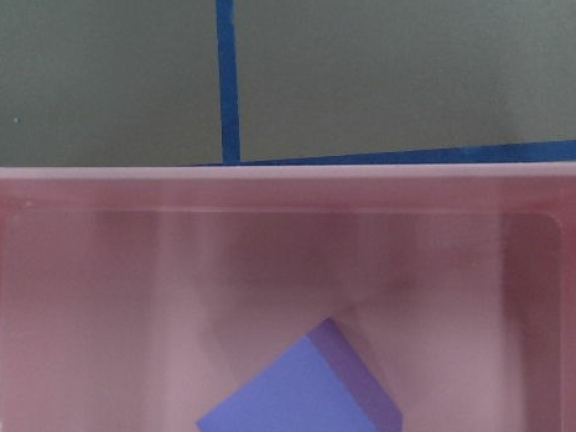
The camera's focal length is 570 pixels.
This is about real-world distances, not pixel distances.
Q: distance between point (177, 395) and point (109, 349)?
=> The vector from point (177, 395) to point (109, 349) has a length of 0.046m.
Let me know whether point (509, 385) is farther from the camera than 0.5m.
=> No.
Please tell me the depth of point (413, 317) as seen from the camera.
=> The estimated depth of point (413, 317) from the camera is 0.287m.
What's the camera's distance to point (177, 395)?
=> From the viewpoint of this photo, point (177, 395) is 0.313m away.
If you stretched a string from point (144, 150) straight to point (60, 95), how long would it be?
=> The distance separating point (144, 150) and point (60, 95) is roughly 0.063m.
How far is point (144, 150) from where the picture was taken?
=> The photo places point (144, 150) at a depth of 0.326m.
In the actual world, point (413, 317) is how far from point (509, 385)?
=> As the crow flies, point (413, 317) to point (509, 385) is 0.057m.
